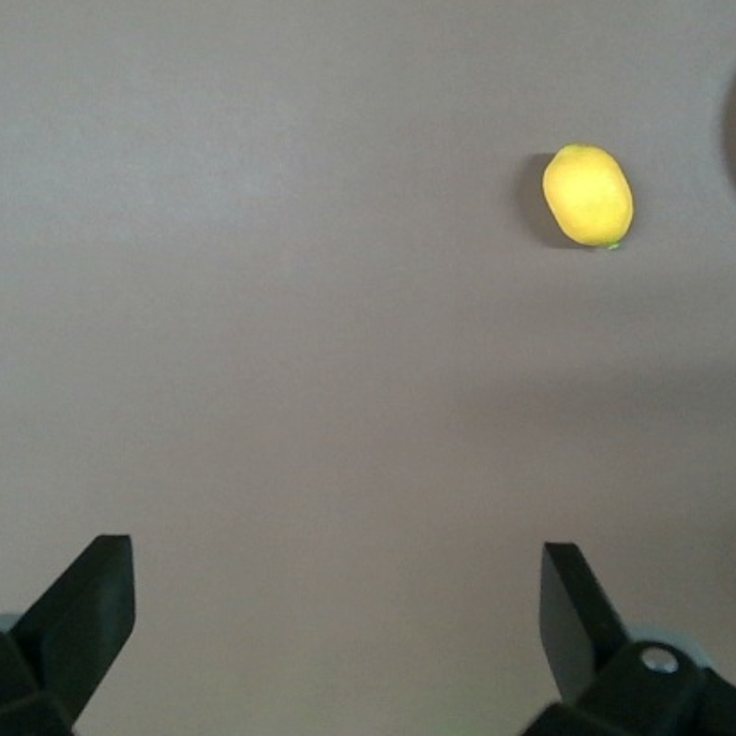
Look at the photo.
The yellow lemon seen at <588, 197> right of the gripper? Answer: yep
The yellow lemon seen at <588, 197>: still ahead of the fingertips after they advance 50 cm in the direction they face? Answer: nope
